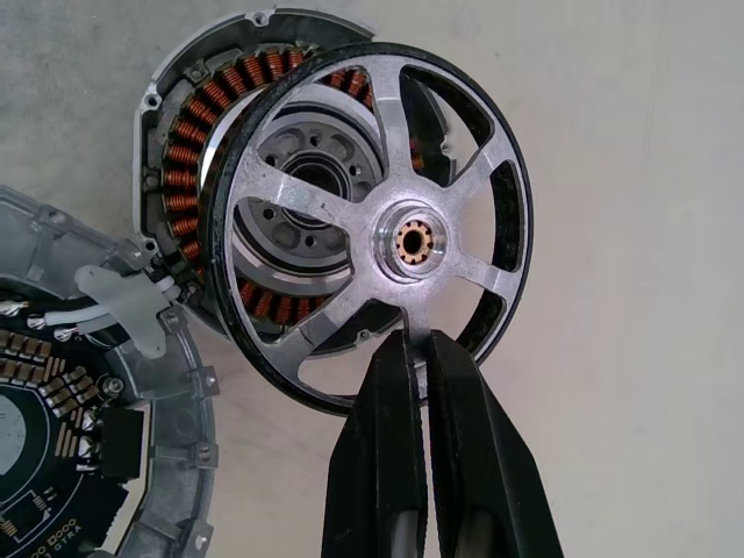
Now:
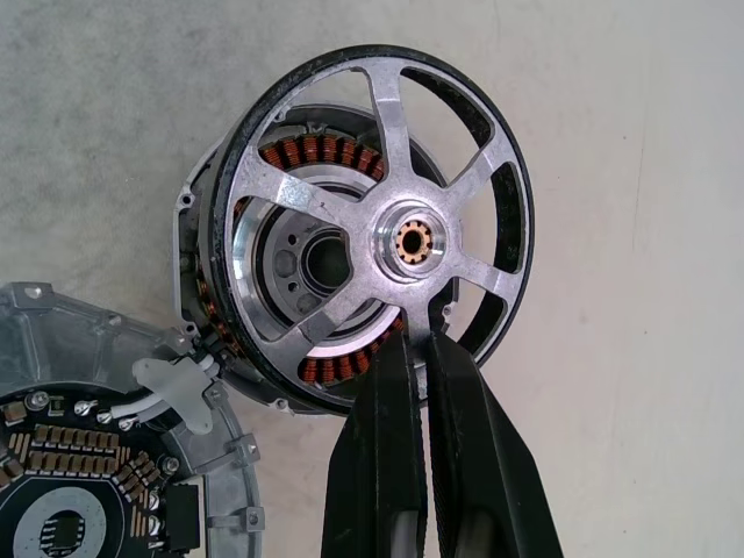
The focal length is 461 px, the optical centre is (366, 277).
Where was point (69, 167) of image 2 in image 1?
[18, 75]
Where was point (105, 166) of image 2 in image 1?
[60, 76]
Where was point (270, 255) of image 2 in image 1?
hidden
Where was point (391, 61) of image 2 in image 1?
moved
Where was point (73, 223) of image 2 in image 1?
[27, 138]
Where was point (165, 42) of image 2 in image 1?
out of view
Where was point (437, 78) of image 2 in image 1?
on the gripper
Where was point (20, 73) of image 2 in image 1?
out of view
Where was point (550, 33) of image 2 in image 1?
out of view
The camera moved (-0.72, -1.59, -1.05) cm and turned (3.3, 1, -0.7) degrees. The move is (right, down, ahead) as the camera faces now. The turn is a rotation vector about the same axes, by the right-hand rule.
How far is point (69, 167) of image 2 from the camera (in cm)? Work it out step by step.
In image 1: (18, 75)
Lens distortion: small
Corrected for the turn = (18, 75) rotated by (-3.3, -1, 0.7) degrees = (16, 99)
Disparity in y = 99 - 167 = -68 px
Pixels from centre = 99 - 277 = -178 px
Depth = (focal length * move down - pixels from centre * move ahead) / disparity = (461 * (-1.59) - (-178) * (-1.05)) / (-68) = (-732.99 - 186.9) / (-68) = -919.89 / (-68) = 13.5 cm
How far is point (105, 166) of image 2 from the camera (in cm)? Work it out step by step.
In image 1: (60, 76)
Lens distortion: small
Corrected for the turn = (60, 76) rotated by (-3.3, -1, 0.7) degrees = (58, 101)
Disparity in y = 101 - 166 = -65 px
Pixels from centre = 101 - 277 = -176 px
Depth = (focal length * move down - pixels from centre * move ahead) / disparity = (461 * (-1.59) - (-176) * (-1.05)) / (-65) = (-732.99 - 184.8) / (-65) = -917.79 / (-65) = 14.1 cm
